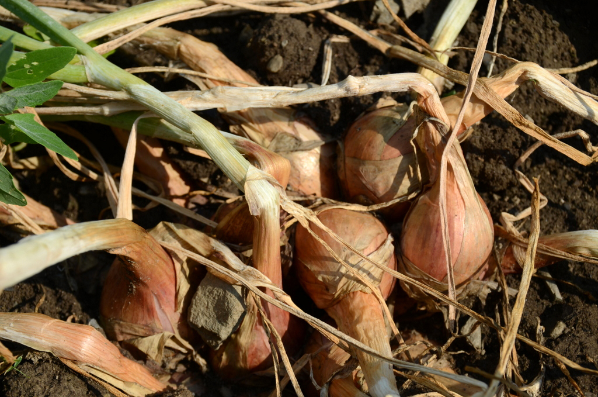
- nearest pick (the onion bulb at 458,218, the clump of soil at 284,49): onion bulb
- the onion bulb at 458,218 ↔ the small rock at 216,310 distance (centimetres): 10.5
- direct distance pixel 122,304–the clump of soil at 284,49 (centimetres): 14.2
